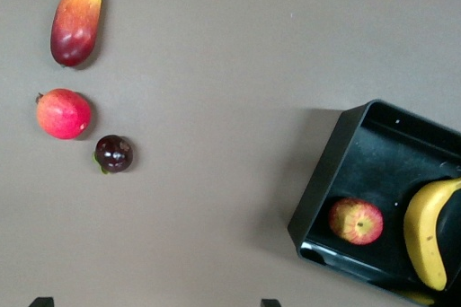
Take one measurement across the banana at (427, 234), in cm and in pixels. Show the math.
True size ≈ 16.4 cm
Opposite edges: (420, 279), (437, 180)
Size in the image = √((437 − 420)² + (279 − 180)²) = 100 px
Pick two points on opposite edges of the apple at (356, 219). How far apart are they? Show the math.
True size ≈ 6.8 cm
Opposite edges: (346, 241), (366, 201)
Size in the image = √((366 − 346)² + (241 − 201)²) = 45 px
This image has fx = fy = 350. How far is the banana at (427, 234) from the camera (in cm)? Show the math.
Distance = focal length × true size / size in the image = 350 × 16.4 / 100 = 57.4 cm
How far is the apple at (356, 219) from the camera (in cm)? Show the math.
Distance = focal length × true size / size in the image = 350 × 6.8 / 45 = 52.9 cm
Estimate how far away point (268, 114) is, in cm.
56.6
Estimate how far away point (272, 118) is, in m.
0.57
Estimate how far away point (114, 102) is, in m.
0.58
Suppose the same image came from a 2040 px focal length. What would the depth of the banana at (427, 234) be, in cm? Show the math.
Distance = focal length × true size / size in the image = 2040 × 16.4 / 100 = 334.6 cm
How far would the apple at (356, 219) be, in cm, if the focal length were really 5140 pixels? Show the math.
Distance = focal length × true size / size in the image = 5140 × 6.8 / 45 = 776.7 cm
